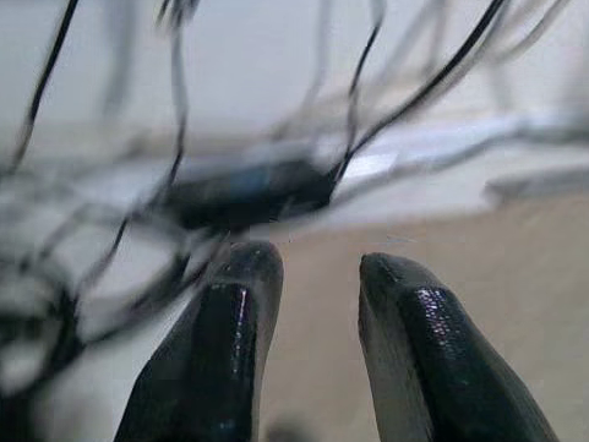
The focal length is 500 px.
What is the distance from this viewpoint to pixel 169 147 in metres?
0.433

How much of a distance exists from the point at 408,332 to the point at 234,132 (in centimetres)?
39.2

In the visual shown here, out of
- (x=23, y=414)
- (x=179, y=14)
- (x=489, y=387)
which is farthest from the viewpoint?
(x=179, y=14)

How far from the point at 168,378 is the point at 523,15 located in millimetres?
514

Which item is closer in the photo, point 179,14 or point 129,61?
point 179,14

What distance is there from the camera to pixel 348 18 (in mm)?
426

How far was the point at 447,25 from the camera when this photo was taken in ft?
1.486

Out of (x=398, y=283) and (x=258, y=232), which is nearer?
(x=398, y=283)

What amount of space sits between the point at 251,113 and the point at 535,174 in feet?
0.915

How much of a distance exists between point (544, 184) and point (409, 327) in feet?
1.488

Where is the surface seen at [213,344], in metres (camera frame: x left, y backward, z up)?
(0.011, -0.066, -0.016)

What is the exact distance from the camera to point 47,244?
1.257 feet

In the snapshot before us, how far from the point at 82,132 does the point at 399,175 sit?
0.948 ft

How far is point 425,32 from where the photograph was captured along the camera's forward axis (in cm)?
45.1

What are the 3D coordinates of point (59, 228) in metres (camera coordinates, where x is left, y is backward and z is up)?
(0.192, -0.397, -0.006)

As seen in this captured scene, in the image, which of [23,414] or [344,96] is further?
[344,96]

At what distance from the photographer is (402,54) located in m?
0.454

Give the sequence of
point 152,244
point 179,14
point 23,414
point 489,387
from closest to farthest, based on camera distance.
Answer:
1. point 489,387
2. point 23,414
3. point 179,14
4. point 152,244

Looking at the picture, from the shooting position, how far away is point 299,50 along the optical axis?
428 millimetres

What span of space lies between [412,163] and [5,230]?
0.370 m

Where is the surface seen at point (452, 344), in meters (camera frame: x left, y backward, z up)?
(-0.021, -0.066, -0.016)

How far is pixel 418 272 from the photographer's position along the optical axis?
0.275 ft

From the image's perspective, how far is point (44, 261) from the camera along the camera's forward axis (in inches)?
14.50
